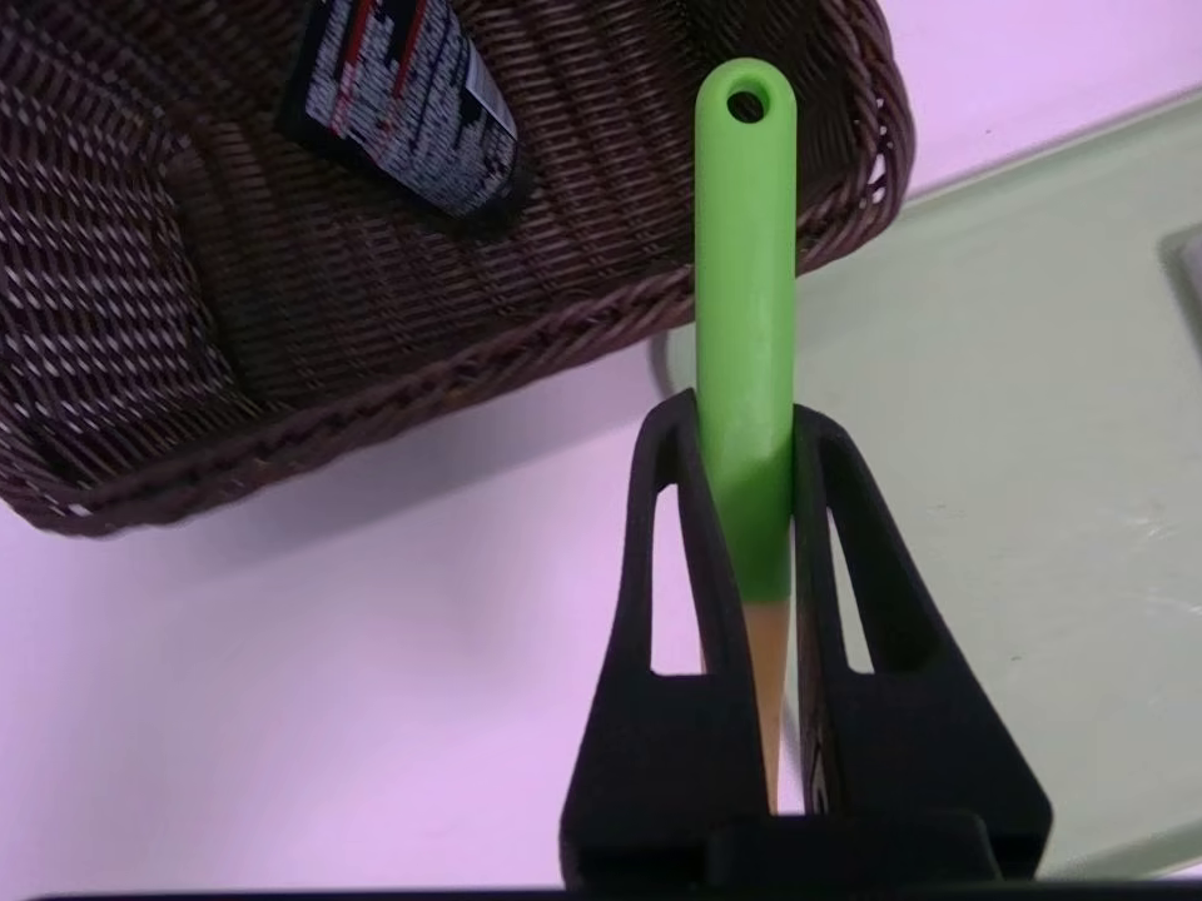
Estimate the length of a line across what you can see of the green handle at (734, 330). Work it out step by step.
Real span: about 1.4 cm
Endpoints: (696, 330), (793, 330)
Span in the image = 793 - 696 = 97 px
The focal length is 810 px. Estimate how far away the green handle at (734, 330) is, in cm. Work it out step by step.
Distance from the camera = focal length * real span / span in the image = 810 * 1.4 / 97 = 11.7 cm
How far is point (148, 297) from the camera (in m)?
0.31
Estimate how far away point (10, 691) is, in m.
0.34
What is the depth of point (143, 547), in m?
0.34
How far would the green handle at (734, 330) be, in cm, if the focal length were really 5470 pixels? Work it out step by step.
Distance from the camera = focal length * real span / span in the image = 5470 * 1.4 / 97 = 78.9 cm
